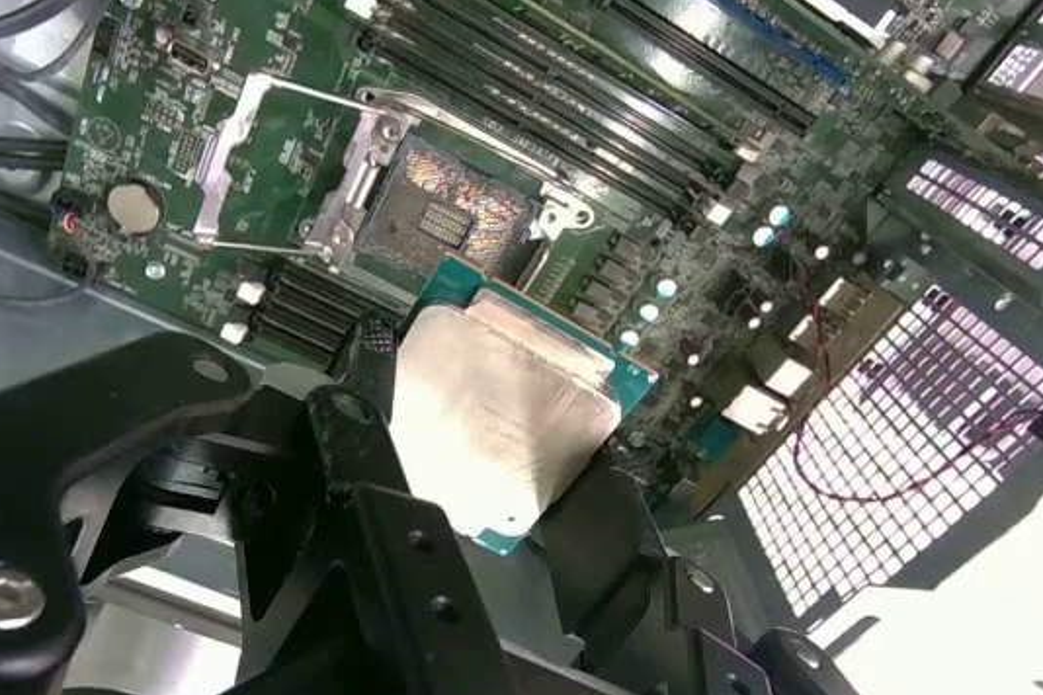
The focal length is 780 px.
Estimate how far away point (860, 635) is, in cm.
25.1
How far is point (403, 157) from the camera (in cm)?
29.3
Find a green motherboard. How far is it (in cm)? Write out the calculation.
Pixel: (661, 164)
Edge pixels: (55, 244), (864, 244)
Span in the image = 864 − 55 = 809 px
Real span ≈ 32.9 cm
Distance = focal length × real span / span in the image = 780 × 32.9 / 809 = 31.7 cm
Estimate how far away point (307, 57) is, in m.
0.277
